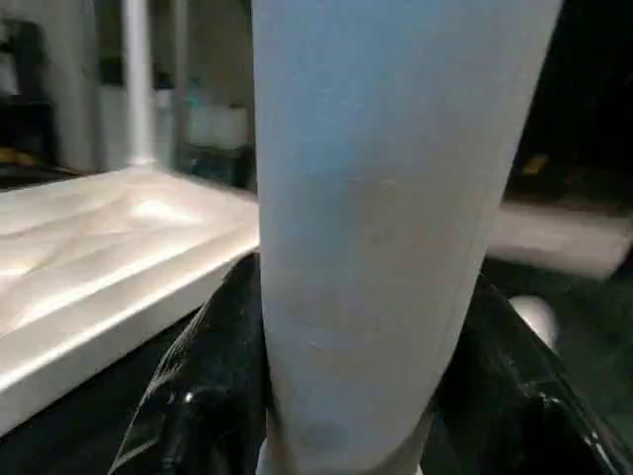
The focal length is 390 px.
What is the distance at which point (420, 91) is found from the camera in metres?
0.046

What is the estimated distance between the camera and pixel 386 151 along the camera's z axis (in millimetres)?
49

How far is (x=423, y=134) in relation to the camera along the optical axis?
4.8cm

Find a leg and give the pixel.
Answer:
(386, 198)

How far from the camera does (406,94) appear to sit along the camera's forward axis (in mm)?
46

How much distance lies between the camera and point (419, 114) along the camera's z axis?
0.047 meters

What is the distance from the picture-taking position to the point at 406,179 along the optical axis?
50 millimetres
